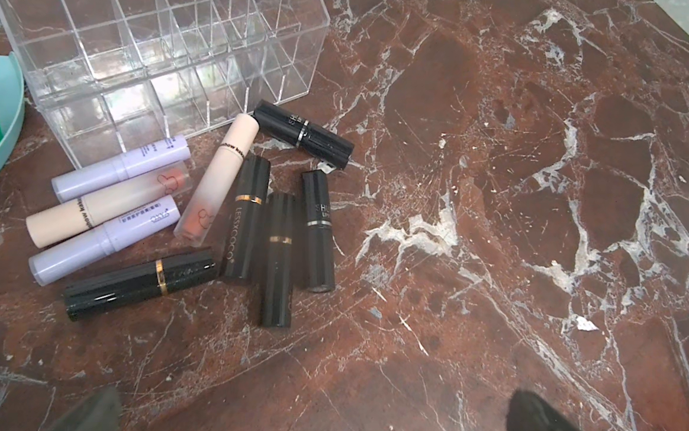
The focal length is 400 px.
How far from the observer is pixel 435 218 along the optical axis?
1.009 ft

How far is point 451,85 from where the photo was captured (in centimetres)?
36.6

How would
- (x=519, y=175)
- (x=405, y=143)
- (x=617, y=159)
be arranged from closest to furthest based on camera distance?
(x=405, y=143) < (x=519, y=175) < (x=617, y=159)

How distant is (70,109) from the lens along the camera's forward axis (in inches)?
7.68

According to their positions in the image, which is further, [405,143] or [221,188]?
[405,143]

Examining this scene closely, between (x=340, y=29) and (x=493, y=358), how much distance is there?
0.277 m

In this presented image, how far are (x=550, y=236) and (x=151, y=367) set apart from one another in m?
0.299

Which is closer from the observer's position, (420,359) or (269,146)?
(420,359)

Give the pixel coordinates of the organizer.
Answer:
(173,105)

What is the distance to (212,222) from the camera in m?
0.256

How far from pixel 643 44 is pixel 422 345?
1.449 feet

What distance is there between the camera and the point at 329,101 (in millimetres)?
320

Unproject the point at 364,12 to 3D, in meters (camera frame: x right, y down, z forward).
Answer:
(0.017, -0.181, 0.370)

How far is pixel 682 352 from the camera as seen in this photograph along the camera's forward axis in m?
0.325

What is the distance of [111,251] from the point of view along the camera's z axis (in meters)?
0.220

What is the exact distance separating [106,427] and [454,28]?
1.348ft

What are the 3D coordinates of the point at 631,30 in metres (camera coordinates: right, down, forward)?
(0.329, -0.202, 0.480)

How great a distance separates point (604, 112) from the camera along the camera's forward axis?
0.410 m
